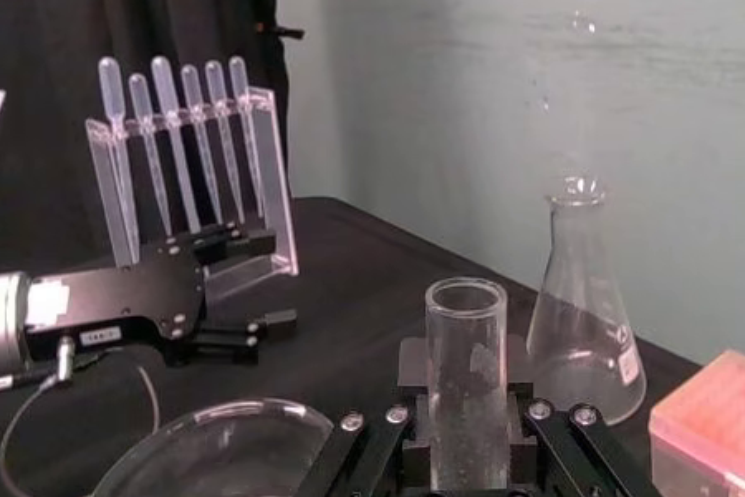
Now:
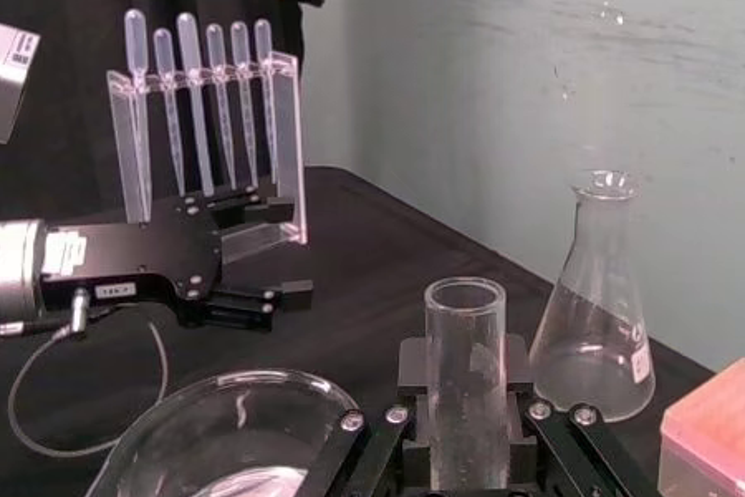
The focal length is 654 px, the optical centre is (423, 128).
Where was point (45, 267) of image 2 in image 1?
[29, 319]
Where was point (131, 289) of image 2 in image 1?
[116, 333]
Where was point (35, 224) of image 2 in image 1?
[16, 277]
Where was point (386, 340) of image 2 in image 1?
[374, 365]
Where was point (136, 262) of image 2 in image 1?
[120, 306]
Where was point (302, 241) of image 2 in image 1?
[293, 272]
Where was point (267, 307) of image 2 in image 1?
[251, 339]
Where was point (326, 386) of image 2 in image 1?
[303, 411]
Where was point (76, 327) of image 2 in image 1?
[63, 375]
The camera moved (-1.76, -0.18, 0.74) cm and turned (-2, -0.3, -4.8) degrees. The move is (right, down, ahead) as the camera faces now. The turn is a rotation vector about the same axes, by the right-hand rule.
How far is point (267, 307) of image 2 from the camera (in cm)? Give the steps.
Same point in image 1: (251, 339)
Lens distortion: small
With the camera's turn undone = (251, 339) rotated by (2, 0.3, 4.8) degrees = (240, 299)
Parallax in x = 240 − 267 = -27 px
Pixels from centre = 240 − 423 = -183 px
Depth = (focal length × move right − pixels from centre × move ahead) / parallax = (654 × (-1.76) − (-183) × 0.74) / (-27) = (-1151.04 − (-135.42)) / (-27) = -1015.62 / (-27) = 37.6 cm
